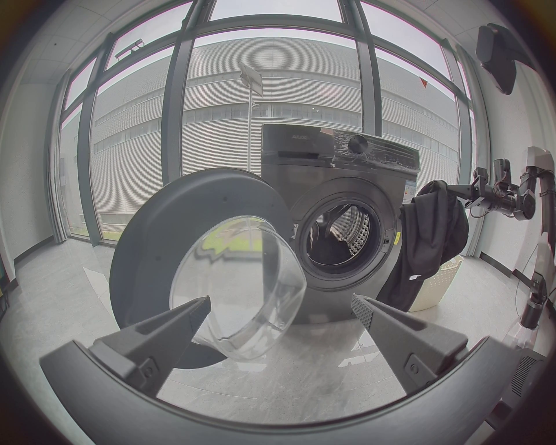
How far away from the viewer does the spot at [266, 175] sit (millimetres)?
The depth is 439 millimetres.
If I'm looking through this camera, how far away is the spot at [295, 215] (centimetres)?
Its depth is about 48.7 centimetres.
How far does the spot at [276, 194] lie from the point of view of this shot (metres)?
The depth is 0.347 metres.
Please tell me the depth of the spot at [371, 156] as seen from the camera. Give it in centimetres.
41.1 centimetres or so.
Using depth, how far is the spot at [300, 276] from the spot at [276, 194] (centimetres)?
About 19.9 centimetres.
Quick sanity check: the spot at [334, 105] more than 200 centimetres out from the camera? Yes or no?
no
